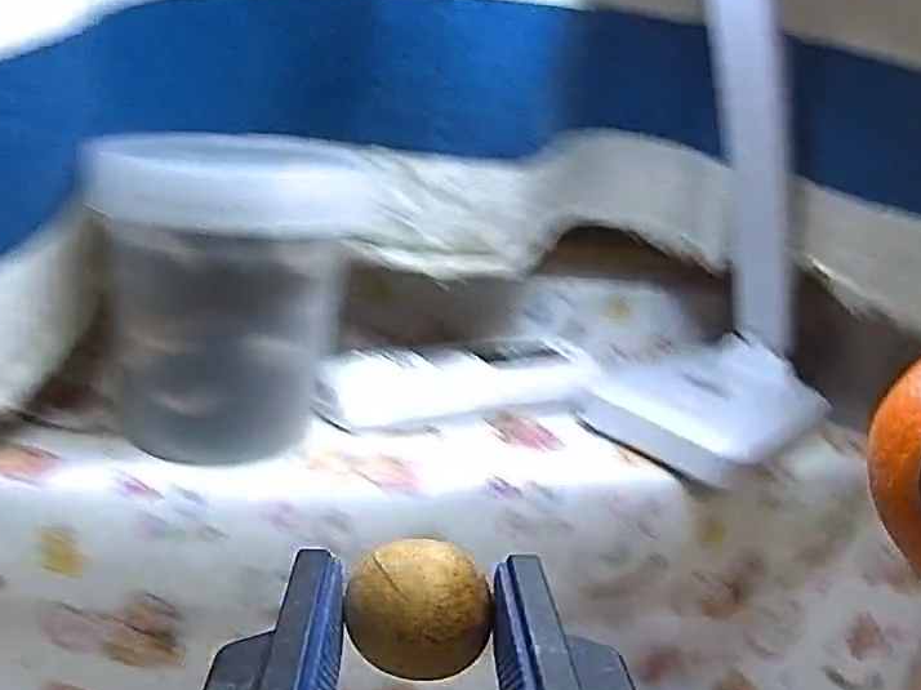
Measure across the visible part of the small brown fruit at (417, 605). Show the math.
Physical span: about 2.2 cm
Opposite edges: (417, 538), (417, 679)
Span in pixels = 679 - 538 = 141 px
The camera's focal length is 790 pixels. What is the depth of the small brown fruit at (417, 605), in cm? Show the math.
Depth = focal length * physical span / span in pixels = 790 * 2.2 / 141 = 12.3 cm
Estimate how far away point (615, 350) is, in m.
0.416
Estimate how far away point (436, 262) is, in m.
0.312
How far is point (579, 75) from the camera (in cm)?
32.9
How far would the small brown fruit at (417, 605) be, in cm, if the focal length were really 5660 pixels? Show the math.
Depth = focal length * physical span / span in pixels = 5660 * 2.2 / 141 = 88.3 cm
